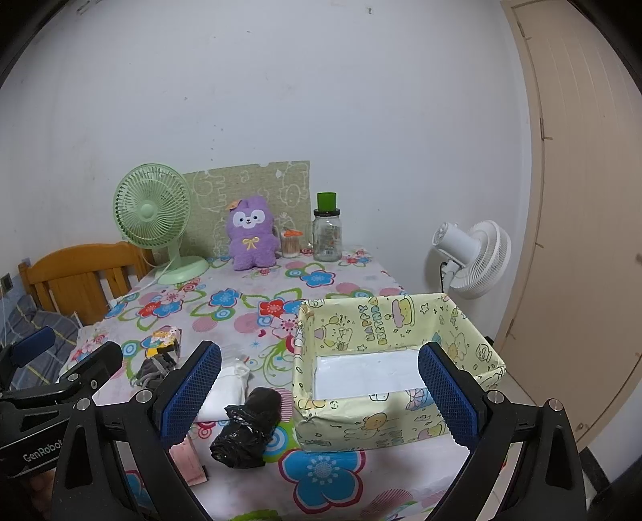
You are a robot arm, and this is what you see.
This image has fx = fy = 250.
[INFO] pixel [339, 285] distance from viewpoint: 562 mm
[INFO] pixel [194, 150] depth from viewpoint: 632 mm
[INFO] shallower of pixel [164, 460] and pixel [218, 92]: pixel [164, 460]
[INFO] closest to lens, pixel [438, 198] or pixel [242, 83]: pixel [242, 83]
[INFO] measured depth of pixel [324, 186]: 754 mm
[INFO] distance pixel [164, 460] to pixel [194, 150]: 818 mm
